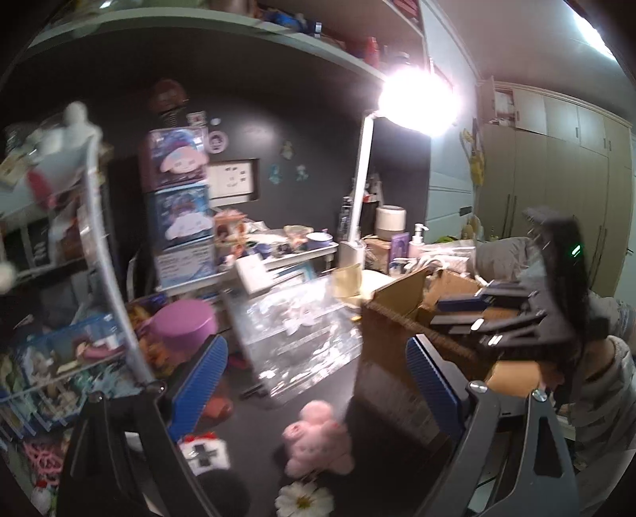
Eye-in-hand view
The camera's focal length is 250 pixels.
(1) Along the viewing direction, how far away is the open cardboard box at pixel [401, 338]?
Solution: 21.5 cm
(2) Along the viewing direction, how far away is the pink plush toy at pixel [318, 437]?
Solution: 23.1 cm
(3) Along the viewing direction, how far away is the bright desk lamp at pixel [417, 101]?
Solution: 36.7 cm
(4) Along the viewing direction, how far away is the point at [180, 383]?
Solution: 7.2 cm
